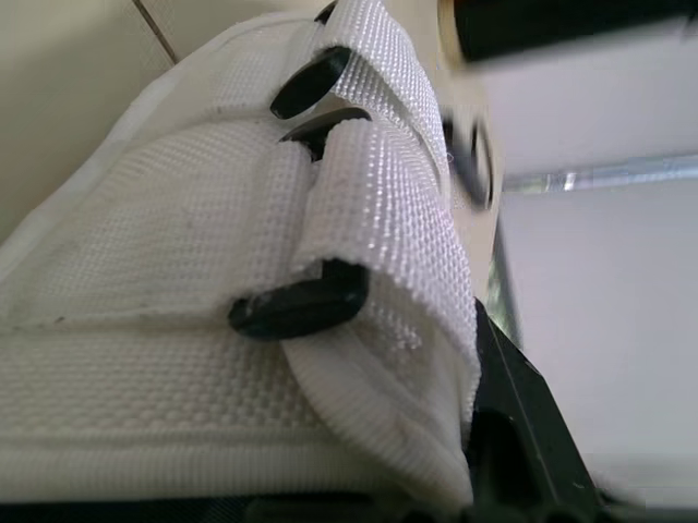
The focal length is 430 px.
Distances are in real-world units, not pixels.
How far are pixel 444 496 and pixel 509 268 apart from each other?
80.4cm

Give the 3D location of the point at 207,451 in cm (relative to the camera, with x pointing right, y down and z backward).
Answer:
(-2.4, 3.1, -7.1)

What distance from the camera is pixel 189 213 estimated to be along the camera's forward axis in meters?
0.072

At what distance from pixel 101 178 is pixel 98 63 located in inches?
1.21

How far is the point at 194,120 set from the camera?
0.288 ft

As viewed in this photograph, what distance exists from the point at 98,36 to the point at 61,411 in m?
0.088

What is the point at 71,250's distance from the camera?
7.9cm

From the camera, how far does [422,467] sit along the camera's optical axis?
73 millimetres

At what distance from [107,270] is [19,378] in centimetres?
2.8

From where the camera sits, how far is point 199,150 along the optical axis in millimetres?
82

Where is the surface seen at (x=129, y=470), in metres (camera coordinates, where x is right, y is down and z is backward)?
(-0.037, 0.034, -0.071)

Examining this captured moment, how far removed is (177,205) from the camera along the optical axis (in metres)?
0.074

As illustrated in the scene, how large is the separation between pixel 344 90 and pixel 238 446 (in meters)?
0.065

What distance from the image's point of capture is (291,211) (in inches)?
2.65

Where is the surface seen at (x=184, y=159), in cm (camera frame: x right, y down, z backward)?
(-3.2, -2.1, -8.2)

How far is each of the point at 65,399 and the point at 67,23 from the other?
0.278 feet

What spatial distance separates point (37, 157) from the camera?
3.37 inches

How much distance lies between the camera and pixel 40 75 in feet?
0.296
